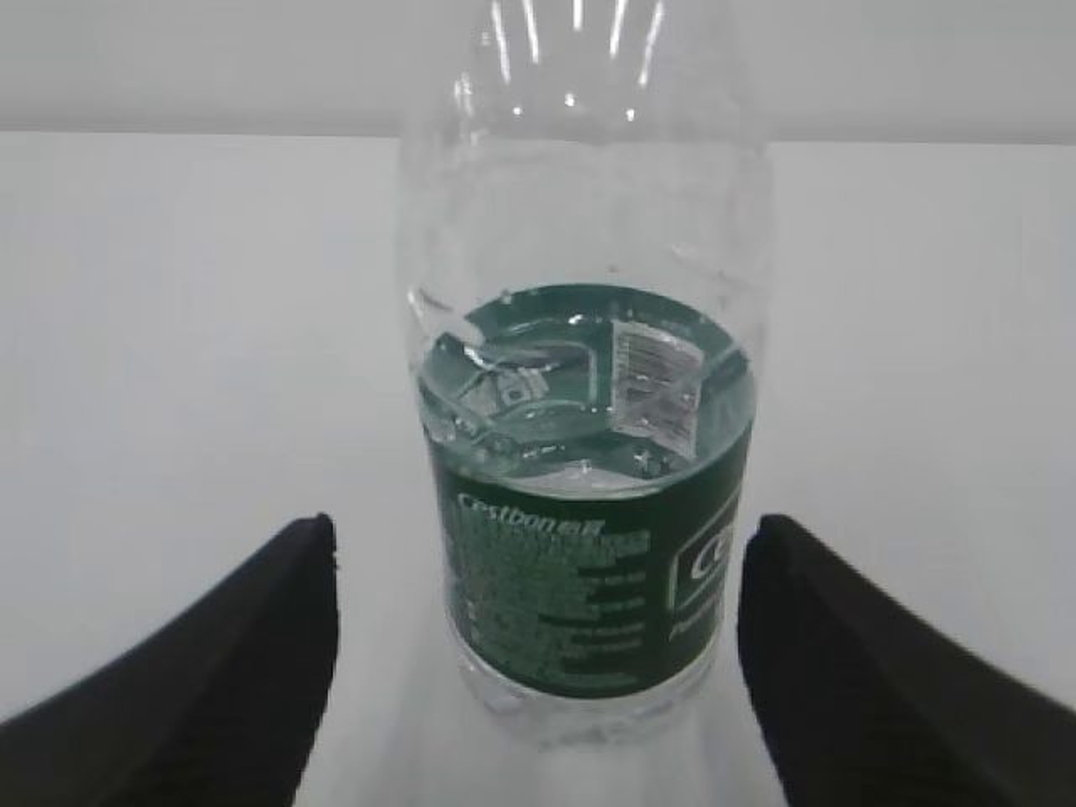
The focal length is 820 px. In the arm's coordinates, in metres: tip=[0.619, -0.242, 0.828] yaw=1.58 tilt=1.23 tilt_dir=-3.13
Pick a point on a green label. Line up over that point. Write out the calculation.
Green label: at (589, 597)
Going straight down, the gripper lands at: (534, 652)
Offset right in the image ≈ 0.009 m
Offset up in the image ≈ 0.003 m
Image right, in the arm's axes = (cos(yaw), sin(yaw)) = (cos(1.58), sin(1.58)) = (-0.009, 1.000)
Image up, in the arm's axes = (-sin(yaw), cos(yaw)) = (-1.000, -0.009)
Move = offset right · image right + offset up · image up = 0.009 · (-0.009, 1.000) + 0.003 · (-1.000, -0.009) = (-0.003, 0.009) m
New position = tip + move = (0.619, -0.242) + (-0.003, 0.009) = (0.616, -0.233) m
Distance to move = √((-0.003)² + 0.009²) = 0.009 m
Already lined up (within 0.02 m)? 0.009 < 0.02, so yes
